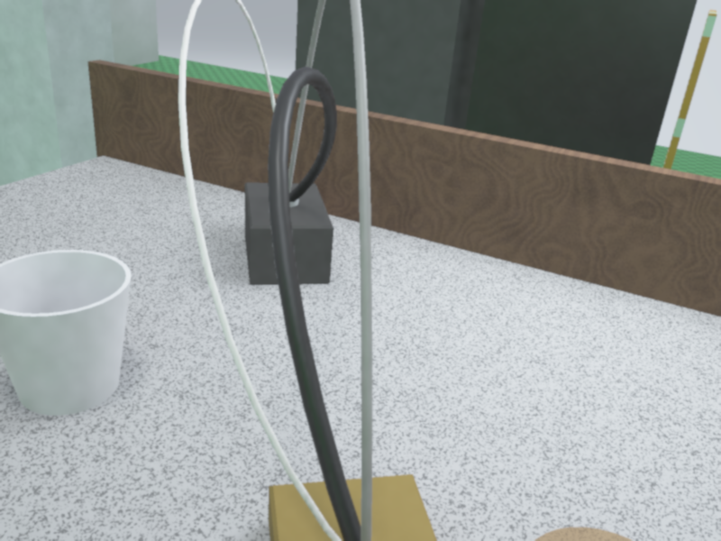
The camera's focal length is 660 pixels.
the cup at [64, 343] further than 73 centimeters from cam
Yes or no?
No
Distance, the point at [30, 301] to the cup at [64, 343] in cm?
Roughly 7.6 centimeters
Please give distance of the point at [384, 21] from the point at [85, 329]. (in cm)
Roughly 175.2 centimeters
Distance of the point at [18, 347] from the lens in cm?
Roughly 39.1 centimeters
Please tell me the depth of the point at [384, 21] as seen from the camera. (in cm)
Roughly 195.2 centimeters
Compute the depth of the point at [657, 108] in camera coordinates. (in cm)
Roughly 176.7 centimeters
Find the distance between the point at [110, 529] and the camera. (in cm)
Roughly 34.8 centimeters
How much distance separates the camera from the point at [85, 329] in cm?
Roughly 39.5 centimeters
